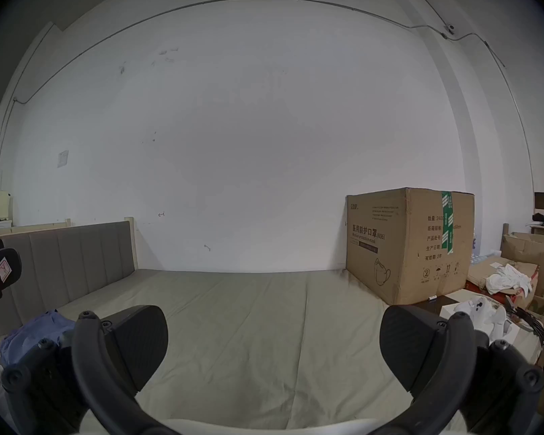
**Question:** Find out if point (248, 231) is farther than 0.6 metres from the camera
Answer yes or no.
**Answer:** Yes.

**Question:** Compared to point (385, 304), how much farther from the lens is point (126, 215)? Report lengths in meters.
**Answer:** Approximately 0.496 metres.

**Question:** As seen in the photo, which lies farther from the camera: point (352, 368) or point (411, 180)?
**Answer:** Point (411, 180).

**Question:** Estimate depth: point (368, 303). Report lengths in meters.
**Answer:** Approximately 0.702 metres.

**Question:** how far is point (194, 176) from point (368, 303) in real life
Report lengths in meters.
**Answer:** Approximately 1.225 metres.

